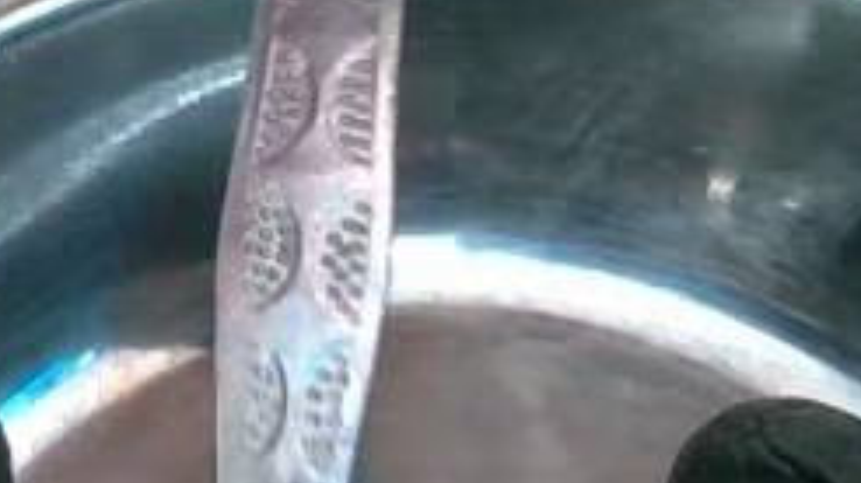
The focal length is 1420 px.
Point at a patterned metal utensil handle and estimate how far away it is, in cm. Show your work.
Position in the image: (306, 239)
Opposite edges: (239, 128), (392, 141)
Size in the image = sqrt((392 - 239)^2 + (141 - 128)^2) = 154 px
Physical size: about 1.2 cm
Depth = focal length * physical size / size in the image = 1420 * 1.2 / 154 = 11.1 cm
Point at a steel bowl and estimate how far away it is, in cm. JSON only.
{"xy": [733, 152], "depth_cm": 12.1}
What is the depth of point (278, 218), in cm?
10.2
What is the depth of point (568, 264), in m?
0.13
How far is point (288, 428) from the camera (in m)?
0.10
